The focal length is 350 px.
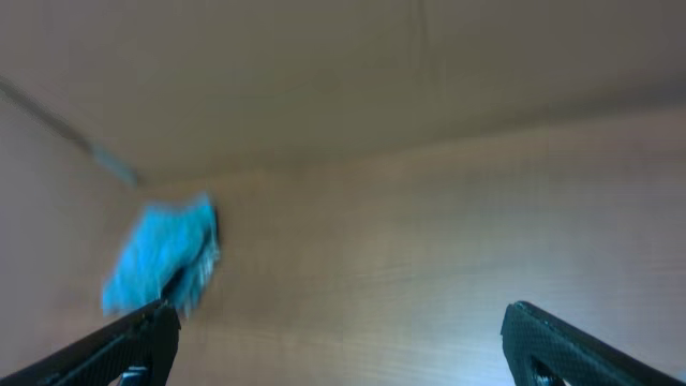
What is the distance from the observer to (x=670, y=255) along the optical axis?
422mm

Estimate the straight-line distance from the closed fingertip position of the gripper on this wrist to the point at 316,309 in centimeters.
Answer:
49.4

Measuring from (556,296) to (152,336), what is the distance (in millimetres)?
495

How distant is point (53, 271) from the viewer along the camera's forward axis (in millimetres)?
846

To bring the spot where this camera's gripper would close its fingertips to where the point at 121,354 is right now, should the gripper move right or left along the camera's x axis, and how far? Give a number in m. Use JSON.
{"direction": "left", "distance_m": 0.045}

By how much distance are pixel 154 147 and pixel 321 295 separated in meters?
0.577

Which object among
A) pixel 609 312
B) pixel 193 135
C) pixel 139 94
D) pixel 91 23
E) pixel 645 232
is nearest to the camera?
pixel 609 312

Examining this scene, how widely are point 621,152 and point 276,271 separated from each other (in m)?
0.591

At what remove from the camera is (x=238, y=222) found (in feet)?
2.465

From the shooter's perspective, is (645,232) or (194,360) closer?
(645,232)

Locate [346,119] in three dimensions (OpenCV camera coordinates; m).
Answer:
(0.013, -0.138, 0.671)

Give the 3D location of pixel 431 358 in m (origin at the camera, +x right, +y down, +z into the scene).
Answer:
(0.121, 0.221, 0.457)

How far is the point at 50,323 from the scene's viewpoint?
2.597 ft

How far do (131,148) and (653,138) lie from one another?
105.7 cm

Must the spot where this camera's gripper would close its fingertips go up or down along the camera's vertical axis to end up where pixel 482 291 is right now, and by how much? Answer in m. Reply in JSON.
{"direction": "down", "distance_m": 0.104}

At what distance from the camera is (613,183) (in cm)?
49.8

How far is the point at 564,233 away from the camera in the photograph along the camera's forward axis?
0.485 m

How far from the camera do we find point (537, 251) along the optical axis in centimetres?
48.5

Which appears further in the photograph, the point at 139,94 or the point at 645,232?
the point at 139,94

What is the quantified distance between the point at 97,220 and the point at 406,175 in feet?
2.813

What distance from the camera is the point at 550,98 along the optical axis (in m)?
0.575

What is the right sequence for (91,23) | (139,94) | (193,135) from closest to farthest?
(91,23) → (139,94) → (193,135)

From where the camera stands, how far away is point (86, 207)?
92.8 centimetres

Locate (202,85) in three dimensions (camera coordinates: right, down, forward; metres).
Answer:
(-0.254, -0.196, 0.639)

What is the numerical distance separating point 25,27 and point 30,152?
366 millimetres

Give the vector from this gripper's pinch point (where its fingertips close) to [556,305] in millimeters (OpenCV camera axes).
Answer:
(276, 110, 343)

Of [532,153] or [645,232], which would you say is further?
[532,153]
